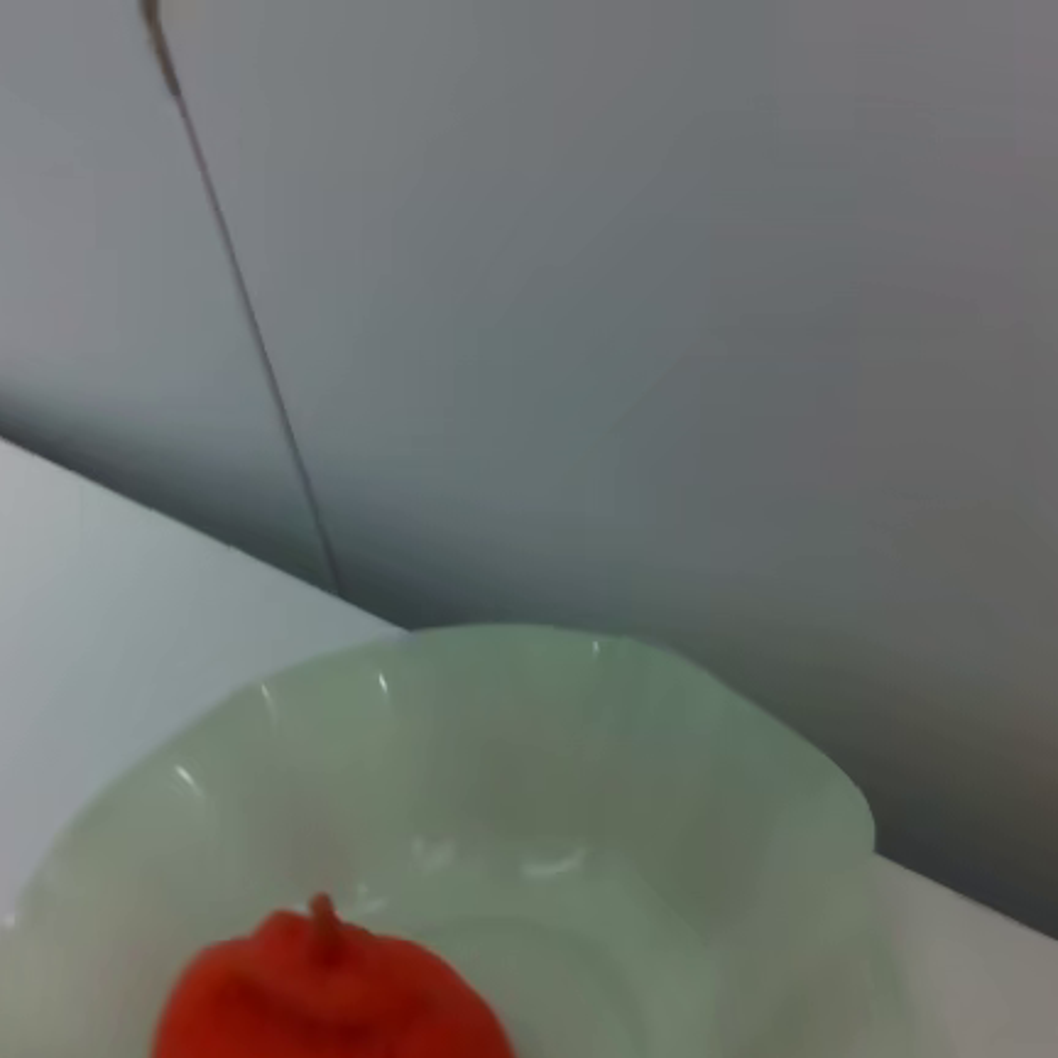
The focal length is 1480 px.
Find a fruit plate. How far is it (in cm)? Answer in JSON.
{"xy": [557, 806], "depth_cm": 41.6}
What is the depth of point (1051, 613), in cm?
37.5
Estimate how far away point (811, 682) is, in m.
0.452
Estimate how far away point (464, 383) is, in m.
0.460
